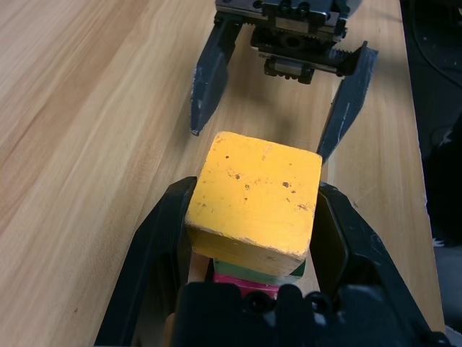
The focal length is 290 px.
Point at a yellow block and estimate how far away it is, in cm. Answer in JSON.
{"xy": [250, 212], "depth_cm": 9.2}
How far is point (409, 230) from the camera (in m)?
0.234
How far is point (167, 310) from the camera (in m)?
0.082
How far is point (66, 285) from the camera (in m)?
0.185
